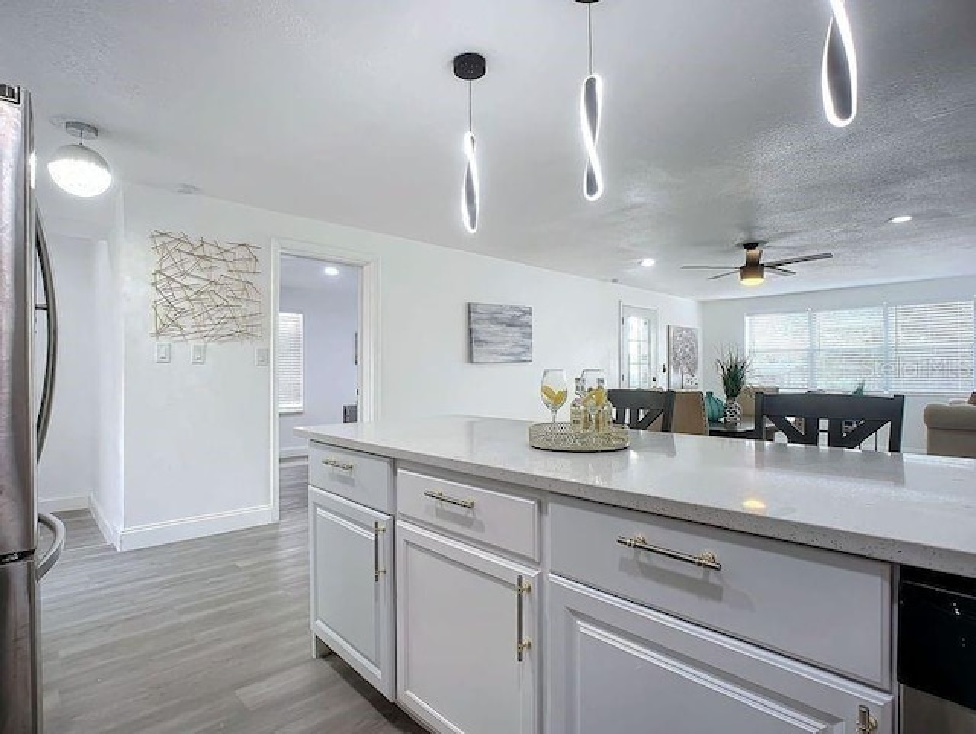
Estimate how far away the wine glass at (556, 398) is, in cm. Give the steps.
Edge pixels: (554, 368), (554, 421)
Real size ≈ 17.1 cm
Size in pixels = 421 − 368 = 53 px
Focal length ≈ 530 px
Depth = focal length × real size ÷ size in pixels = 530 × 17.1 ÷ 53 = 171.0 cm
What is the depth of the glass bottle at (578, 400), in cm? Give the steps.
Edge pixels: (578, 377), (578, 430)
Real size ≈ 16.2 cm
Size in pixels = 430 − 377 = 53 px
Depth = focal length × real size ÷ size in pixels = 530 × 16.2 ÷ 53 = 162.0 cm
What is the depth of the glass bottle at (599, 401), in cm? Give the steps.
Edge pixels: (599, 378), (601, 431)
Real size ≈ 16.4 cm
Size in pixels = √((601 − 599)² + (431 − 378)²) = 53 px
Depth = focal length × real size ÷ size in pixels = 530 × 16.4 ÷ 53 = 164.0 cm
